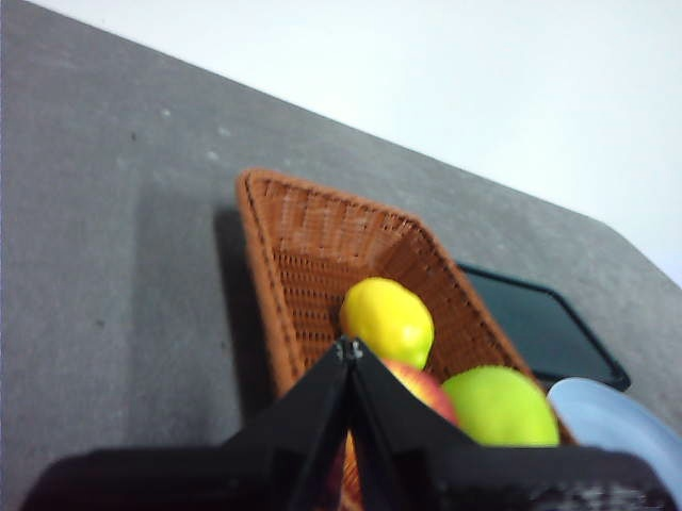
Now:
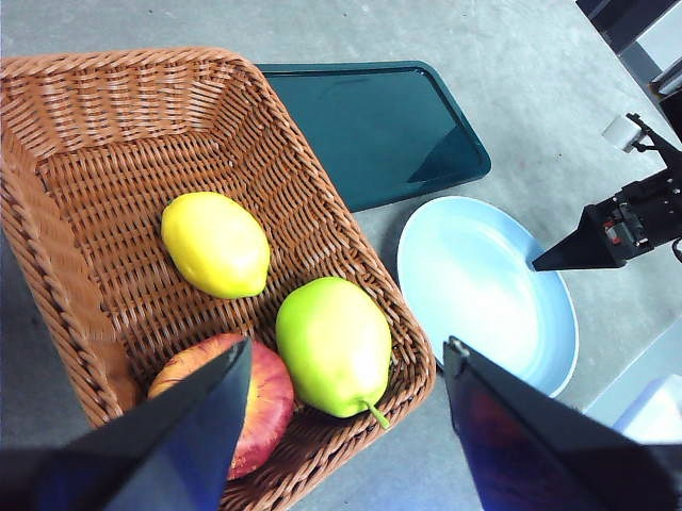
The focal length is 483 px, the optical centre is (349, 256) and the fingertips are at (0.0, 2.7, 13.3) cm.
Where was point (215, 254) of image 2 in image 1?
[391, 316]
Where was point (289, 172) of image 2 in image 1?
[448, 300]
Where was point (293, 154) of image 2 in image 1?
[454, 285]
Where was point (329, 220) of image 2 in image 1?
[485, 338]
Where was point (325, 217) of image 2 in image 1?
[481, 335]
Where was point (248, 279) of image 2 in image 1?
[414, 349]
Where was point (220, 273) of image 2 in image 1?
[392, 333]
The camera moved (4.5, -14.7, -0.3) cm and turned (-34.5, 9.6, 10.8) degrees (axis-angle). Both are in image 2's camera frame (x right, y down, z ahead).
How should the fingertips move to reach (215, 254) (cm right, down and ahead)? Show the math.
Match in image 1: (391, 316)
Lens distortion: small
With the camera's turn undone = (391, 316) rotated by (34.5, -9.6, -10.8) degrees = (289, 5)
Shift in y = 5 - 254 = -249 px
Pixels from centre = 5 - 256 = -251 px
Depth = (focal length * move down - pixels from centre * move ahead) / shift = (483 * (-14.7) - (-251) * (-0.3)) / (-249) = (-7100.1 - 75.3) / (-249) = -7175.4 / (-249) = 28.8 cm
Right of the camera = (x - centre x) * depth / focal length = (215 - 349) * 28.8 / 483 = -8.0 cm
Down from the camera = (y - centre y) * depth / focal length = (254 - 256) * 28.8 / 483 = -0.1 cm
From the fingertips = (right, down, depth) - fingertips = (-8.0, -0.1, 28.8) - (0.0, 2.7, 13.3) = (-8.0, -2.8, 15.5) cm
Between the fingers? no
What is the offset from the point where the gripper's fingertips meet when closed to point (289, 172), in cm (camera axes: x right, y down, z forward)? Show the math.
Match in image 1: (448, 300)
Lens distortion: small
With the camera's turn undone = (448, 300) rotated by (34.5, -9.6, -10.8) degrees = (349, -26)
Shift in y = -26 - 172 = -198 px
Pixels from centre = -26 - 256 = -282 px
Depth = (focal length * move down - pixels from centre * move ahead) / shift = (483 * (-14.7) - (-282) * (-0.3)) / (-198) = (-7100.1 - 84.6) / (-198) = -7184.7 / (-198) = 36.3 cm
Right of the camera = (x - centre x) * depth / focal length = (289 - 349) * 36.3 / 483 = -4.5 cm
Down from the camera = (y - centre y) * depth / focal length = (172 - 256) * 36.3 / 483 = -6.3 cm
From the fingertips = (right, down, depth) - fingertips = (-4.5, -6.3, 36.3) - (0.0, 2.7, 13.3) = (-4.5, -9.0, 23.0) cm
Between the fingers? no
